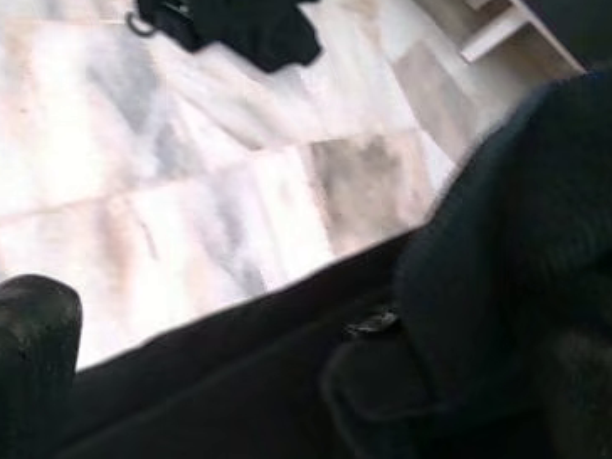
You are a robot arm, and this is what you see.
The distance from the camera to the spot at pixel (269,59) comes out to 120.1 centimeters.
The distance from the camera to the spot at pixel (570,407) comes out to 8.6 centimeters.
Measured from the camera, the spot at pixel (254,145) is 110.6 centimeters away.
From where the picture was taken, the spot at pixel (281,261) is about 104.7 centimeters away.
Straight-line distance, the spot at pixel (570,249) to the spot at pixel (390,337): 2.7 centimeters.
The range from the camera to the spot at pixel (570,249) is 9.3 centimeters.
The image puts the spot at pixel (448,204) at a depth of 9.7 centimeters.
